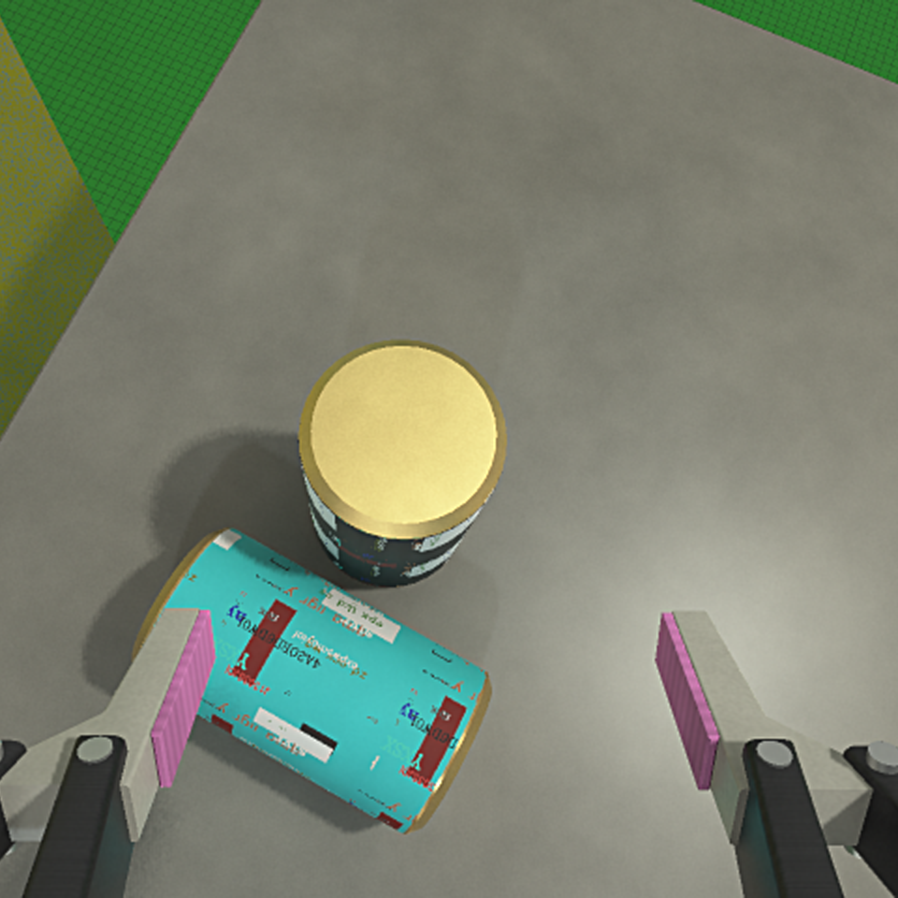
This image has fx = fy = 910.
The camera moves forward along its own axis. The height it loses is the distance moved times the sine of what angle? 73°.
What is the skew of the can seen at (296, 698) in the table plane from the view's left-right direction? 28°.
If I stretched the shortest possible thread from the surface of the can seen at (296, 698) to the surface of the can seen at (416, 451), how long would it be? 9 millimeters.
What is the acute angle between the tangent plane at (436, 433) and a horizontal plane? 0°.
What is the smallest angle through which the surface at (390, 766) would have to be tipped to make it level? 25°.
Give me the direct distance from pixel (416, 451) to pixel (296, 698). 100 millimeters.
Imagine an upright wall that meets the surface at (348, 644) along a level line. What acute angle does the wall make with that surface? 63°.
